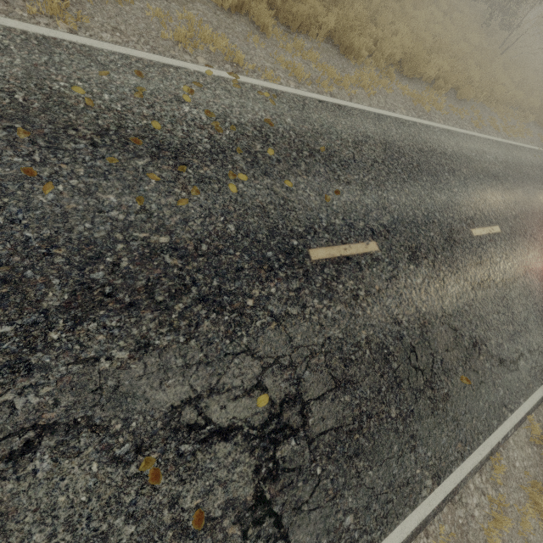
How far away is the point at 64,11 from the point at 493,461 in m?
9.49

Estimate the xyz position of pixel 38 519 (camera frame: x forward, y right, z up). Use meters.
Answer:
(2.02, -1.73, -1.85)

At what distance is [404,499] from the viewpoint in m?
3.45

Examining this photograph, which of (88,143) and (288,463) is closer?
(288,463)

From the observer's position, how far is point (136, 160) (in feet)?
11.1

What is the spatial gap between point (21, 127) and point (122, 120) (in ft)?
3.43

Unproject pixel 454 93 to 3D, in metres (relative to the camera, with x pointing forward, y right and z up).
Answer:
(10.56, 7.11, 6.92)

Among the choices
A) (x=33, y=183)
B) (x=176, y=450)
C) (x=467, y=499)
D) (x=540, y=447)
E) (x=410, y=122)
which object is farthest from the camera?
(x=410, y=122)

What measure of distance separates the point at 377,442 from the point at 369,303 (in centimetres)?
187

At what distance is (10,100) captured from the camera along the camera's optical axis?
3.01 meters

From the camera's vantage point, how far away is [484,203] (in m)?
7.46

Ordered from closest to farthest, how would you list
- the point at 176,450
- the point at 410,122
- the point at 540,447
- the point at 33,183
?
the point at 176,450 → the point at 33,183 → the point at 540,447 → the point at 410,122

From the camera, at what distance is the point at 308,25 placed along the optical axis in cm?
691

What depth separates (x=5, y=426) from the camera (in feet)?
6.88

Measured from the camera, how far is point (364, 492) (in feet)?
10.6

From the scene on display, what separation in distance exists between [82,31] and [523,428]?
10.1 meters

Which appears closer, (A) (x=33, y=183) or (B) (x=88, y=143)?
(A) (x=33, y=183)

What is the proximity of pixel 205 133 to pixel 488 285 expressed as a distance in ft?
21.5

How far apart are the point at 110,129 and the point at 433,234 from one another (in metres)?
5.99

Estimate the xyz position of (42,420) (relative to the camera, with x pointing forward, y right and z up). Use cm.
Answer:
(220, -185, -121)

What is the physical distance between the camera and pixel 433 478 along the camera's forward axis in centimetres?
376

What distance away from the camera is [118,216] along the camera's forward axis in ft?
9.93
